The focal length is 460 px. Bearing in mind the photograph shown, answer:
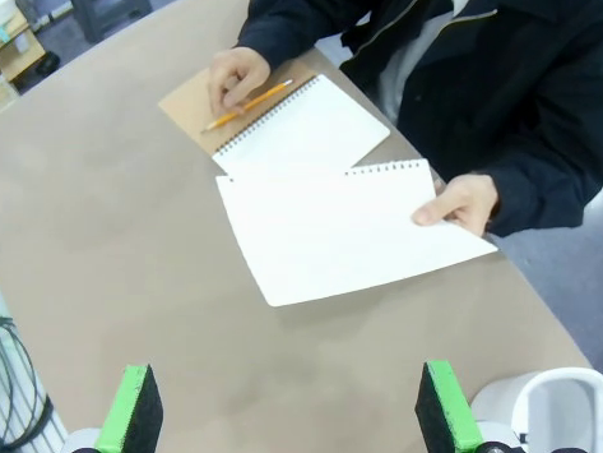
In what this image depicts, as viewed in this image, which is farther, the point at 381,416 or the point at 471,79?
the point at 471,79

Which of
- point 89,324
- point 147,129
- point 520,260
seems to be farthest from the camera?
point 520,260

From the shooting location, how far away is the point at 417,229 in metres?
0.441

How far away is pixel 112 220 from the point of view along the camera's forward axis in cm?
59.7

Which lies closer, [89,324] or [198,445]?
[198,445]

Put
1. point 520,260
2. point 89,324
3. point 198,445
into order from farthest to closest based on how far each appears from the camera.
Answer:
1. point 520,260
2. point 89,324
3. point 198,445

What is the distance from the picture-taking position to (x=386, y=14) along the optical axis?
2.115ft

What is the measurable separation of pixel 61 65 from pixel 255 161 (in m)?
1.726

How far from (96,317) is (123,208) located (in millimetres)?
151

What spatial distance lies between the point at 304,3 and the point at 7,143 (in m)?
0.525

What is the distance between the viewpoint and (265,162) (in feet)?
2.044

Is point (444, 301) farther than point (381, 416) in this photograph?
Yes

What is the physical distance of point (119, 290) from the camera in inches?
22.09

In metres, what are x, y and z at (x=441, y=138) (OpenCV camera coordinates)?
(0.211, -0.136, 0.676)

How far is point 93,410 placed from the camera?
504 mm

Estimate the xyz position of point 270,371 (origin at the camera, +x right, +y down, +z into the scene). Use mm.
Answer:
(-37, 169, 522)

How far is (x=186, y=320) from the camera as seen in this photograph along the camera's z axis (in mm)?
546

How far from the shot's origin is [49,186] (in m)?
0.620

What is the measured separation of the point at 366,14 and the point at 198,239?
0.466m

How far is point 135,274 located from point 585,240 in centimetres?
159.5

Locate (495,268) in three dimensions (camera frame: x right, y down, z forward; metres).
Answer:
(0.251, 0.052, 0.564)

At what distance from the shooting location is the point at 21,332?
0.540 metres

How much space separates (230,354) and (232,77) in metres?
0.360
